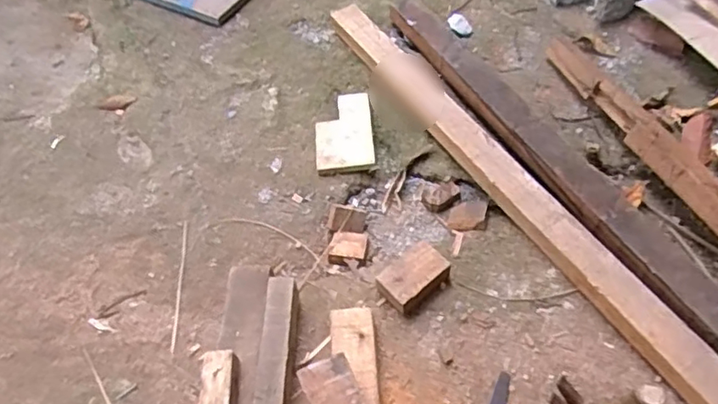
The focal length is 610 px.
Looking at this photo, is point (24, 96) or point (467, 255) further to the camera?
point (24, 96)

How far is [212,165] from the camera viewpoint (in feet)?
3.499

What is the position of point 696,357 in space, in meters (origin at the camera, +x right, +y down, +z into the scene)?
(0.425, 0.196, 0.763)

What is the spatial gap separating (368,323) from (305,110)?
47.5 centimetres

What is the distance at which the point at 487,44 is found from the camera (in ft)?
4.060

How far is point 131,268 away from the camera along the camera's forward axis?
3.133 ft

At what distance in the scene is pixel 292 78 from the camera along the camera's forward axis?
1.197 meters

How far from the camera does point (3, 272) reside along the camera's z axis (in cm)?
96.6

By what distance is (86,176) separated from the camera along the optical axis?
107.0cm

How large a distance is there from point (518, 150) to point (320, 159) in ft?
1.098

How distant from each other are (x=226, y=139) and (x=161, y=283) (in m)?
0.301

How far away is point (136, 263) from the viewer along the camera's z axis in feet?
3.146

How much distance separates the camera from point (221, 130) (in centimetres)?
112.0

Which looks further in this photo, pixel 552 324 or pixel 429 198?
pixel 429 198

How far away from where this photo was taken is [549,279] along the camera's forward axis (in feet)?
2.930

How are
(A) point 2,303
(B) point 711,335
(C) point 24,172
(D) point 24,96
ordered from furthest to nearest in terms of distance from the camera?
(D) point 24,96 → (C) point 24,172 → (A) point 2,303 → (B) point 711,335

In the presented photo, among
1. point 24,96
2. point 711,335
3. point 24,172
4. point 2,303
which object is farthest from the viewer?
point 24,96

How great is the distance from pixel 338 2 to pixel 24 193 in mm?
756

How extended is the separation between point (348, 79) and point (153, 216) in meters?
0.456

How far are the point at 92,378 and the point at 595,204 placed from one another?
0.770m

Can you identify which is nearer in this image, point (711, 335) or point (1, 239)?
point (711, 335)

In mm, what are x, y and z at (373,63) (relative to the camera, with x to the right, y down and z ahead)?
(28, -274, 1195)

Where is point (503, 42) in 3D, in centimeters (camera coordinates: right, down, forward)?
(29.5, -32.4, 123.3)
